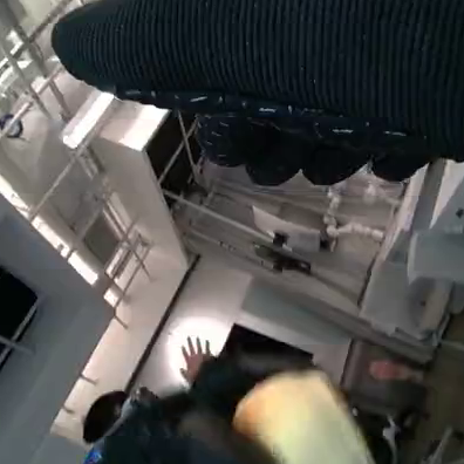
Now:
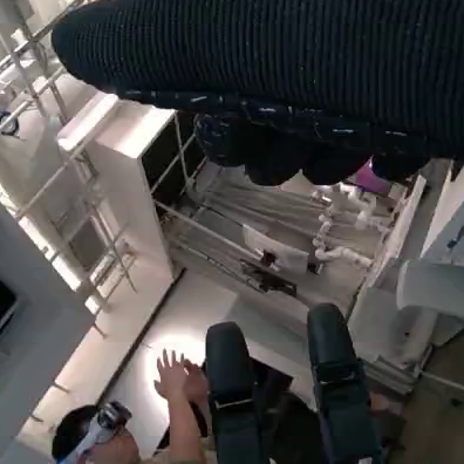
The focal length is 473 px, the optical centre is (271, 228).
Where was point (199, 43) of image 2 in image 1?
on the gripper
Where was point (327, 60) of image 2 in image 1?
on the gripper
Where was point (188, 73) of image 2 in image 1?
on the gripper
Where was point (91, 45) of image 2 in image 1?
on the gripper
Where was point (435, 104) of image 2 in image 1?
on the gripper
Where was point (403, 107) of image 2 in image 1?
on the gripper
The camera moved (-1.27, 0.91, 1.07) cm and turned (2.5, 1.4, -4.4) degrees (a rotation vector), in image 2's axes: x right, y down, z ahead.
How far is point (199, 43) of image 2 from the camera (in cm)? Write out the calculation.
Same point in image 1: it moves with the camera, so can't triangulate
Depth: about 7.7 cm
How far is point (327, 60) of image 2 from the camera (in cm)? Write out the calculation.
Same point in image 1: it moves with the camera, so can't triangulate
Depth: about 7.1 cm
